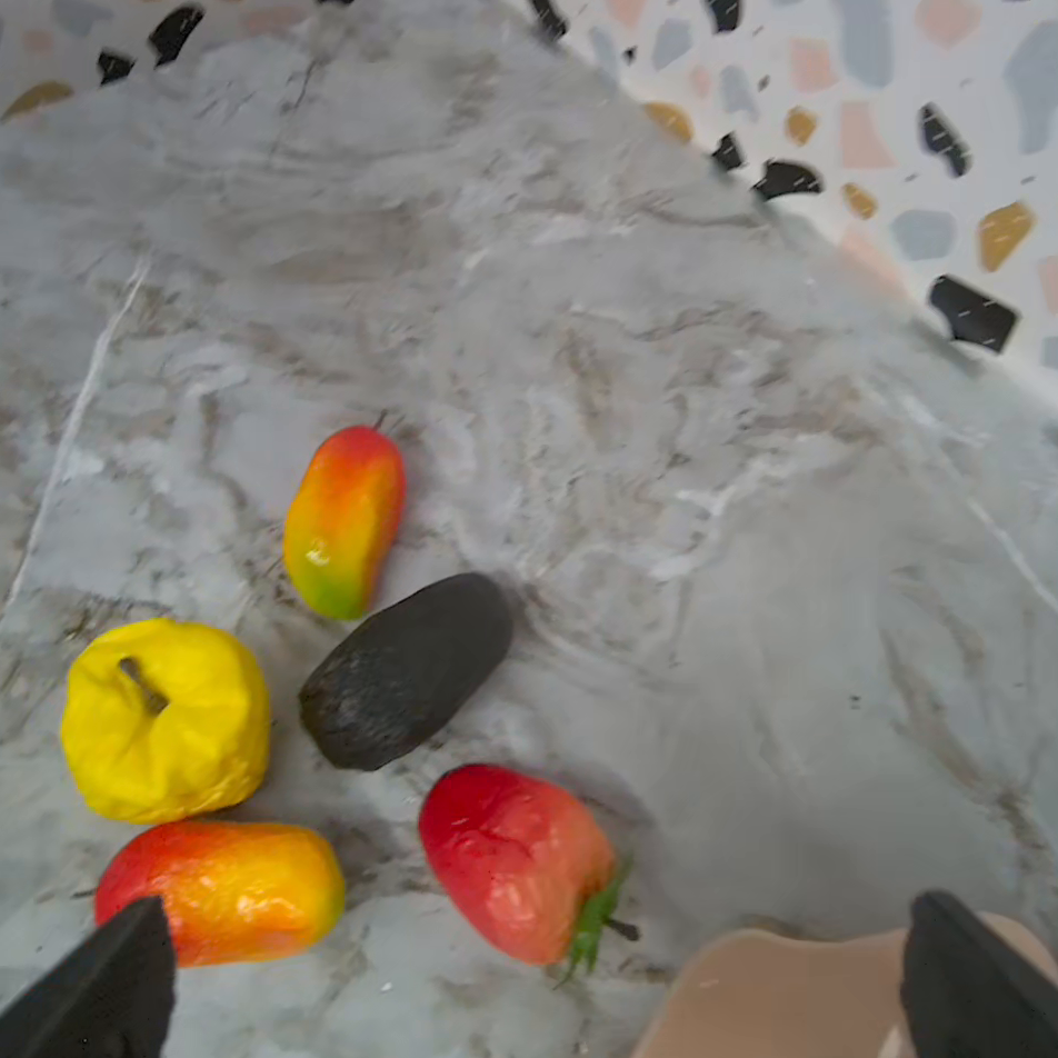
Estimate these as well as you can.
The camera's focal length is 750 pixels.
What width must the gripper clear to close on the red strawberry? 0.052m
